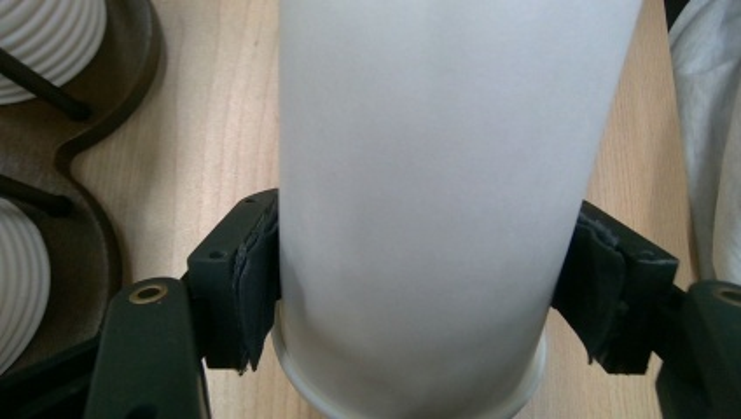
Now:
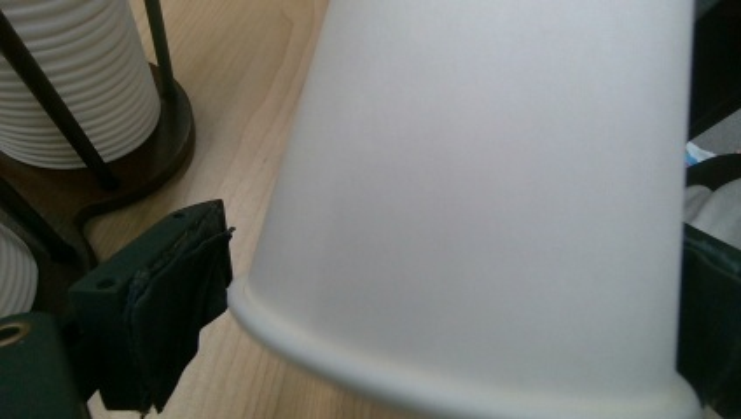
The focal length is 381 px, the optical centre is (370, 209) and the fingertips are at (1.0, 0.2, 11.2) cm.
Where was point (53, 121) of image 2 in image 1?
out of view
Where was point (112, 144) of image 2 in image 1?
[58, 61]
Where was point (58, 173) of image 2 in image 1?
[12, 110]
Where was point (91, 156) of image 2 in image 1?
[36, 83]
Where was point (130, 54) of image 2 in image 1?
out of view
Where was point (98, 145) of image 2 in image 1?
[39, 67]
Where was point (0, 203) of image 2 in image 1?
out of view
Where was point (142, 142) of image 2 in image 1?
[96, 49]
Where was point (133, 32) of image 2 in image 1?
out of view
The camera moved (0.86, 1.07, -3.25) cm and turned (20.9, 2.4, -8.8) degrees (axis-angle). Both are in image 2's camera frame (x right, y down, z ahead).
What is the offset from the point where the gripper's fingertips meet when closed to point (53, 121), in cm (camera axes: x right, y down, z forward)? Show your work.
Same point in image 1: out of view, so can't triangulate
Depth ≈ 14.0 cm
Right of the camera ≈ -11.8 cm
Down from the camera ≈ -3.3 cm
Offset = (right, down, depth) − fingertips = (-11.8, -3.3, 14.0) − (1.0, 0.2, 11.2) = (-12.8, -3.5, 2.8) cm
Would the fingertips close on that exact spot? no
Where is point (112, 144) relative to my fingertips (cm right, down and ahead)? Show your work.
Same point in image 1: (58, 61)
Lens distortion: small
Without the rotation = (58, 61) rotated by (-20.9, -2.4, 8.8) degrees = (75, 161)
Disparity in x = 75 − 112 = -37 px
Pixels from centre = 75 − 370 = -295 px
Depth = (focal length × move right − pixels from centre × move ahead) / disparity = (381 × 0.86 − (-295) × (-3.25)) / (-37) = (327.66 − 958.75) / (-37) = -631.09 / (-37) = 17.1 cm
Right of the camera = (x − centre x) × depth / focal length = (112 − 370) × 17.1 / 381 = -11.6 cm
Down from the camera = (y − centre y) × depth / focal length = (144 − 209) × 17.1 / 381 = -2.9 cm
Offset = (right, down, depth) − fingertips = (-11.6, -2.9, 17.1) − (1.0, 0.2, 11.2) = (-12.6, -3.1, 5.9) cm
Would the fingertips close on that exact spot? no
